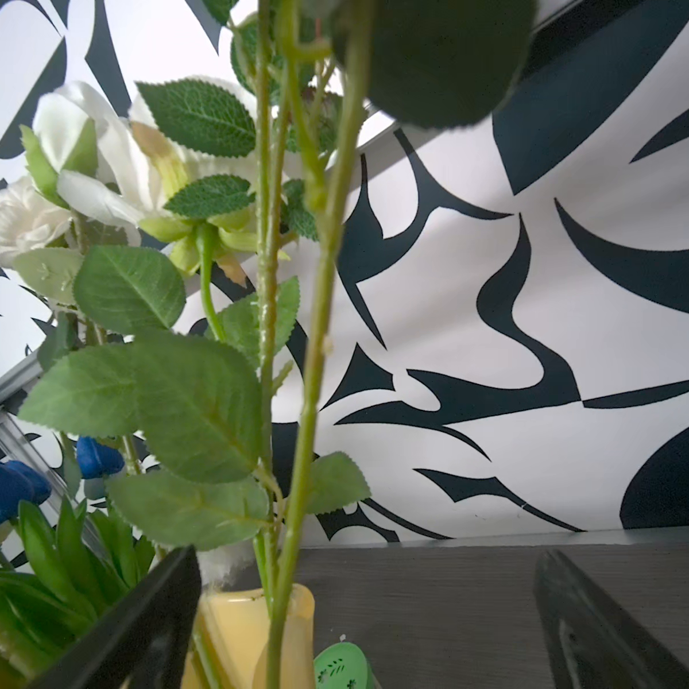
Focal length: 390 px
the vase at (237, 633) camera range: 179 millimeters
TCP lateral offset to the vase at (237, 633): left by 68 millimeters
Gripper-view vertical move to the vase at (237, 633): down
